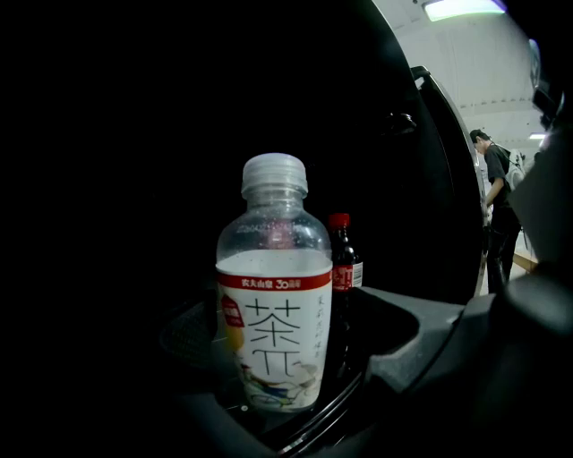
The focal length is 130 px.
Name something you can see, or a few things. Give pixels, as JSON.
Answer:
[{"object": "clear bottle", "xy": [273, 314]}, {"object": "dark cola bottle", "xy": [342, 269]}]

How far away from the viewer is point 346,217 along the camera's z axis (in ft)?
0.537
